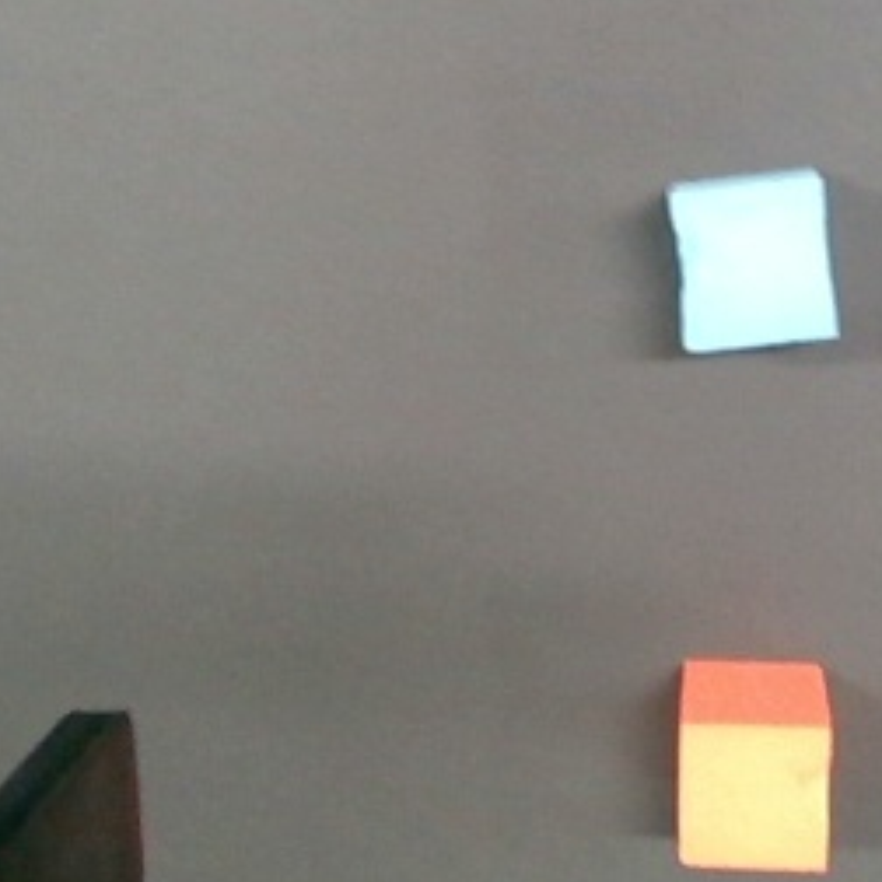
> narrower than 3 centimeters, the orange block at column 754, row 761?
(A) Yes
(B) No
(B)
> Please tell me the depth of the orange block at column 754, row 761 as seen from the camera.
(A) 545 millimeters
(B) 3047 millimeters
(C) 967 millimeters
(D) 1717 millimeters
(A)
